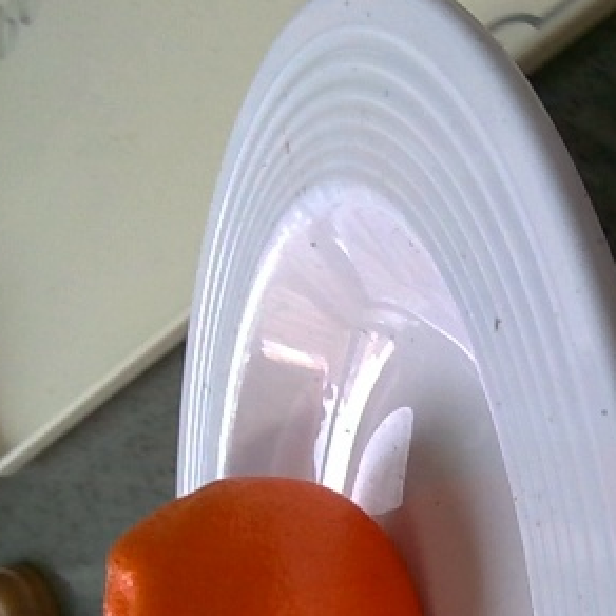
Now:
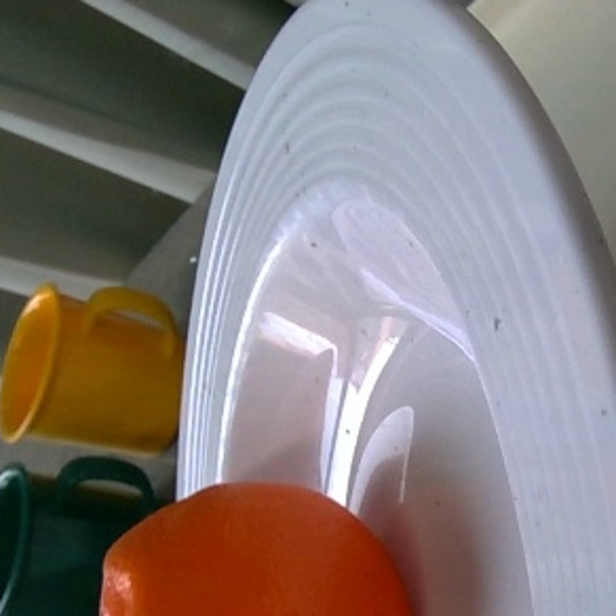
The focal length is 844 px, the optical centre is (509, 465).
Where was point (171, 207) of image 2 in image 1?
out of view
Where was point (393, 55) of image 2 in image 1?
moved
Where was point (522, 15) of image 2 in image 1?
out of view
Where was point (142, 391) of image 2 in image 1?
out of view
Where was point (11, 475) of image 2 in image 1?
out of view
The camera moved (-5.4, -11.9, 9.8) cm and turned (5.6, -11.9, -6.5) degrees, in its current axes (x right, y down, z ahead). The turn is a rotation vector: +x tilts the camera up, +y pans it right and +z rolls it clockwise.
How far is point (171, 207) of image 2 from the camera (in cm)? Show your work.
In image 1: out of view, so can't triangulate
Estimated depth ≈ 48.5 cm
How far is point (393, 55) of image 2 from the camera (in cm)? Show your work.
In image 1: it moved, so can't triangulate
Estimated depth ≈ 10.3 cm
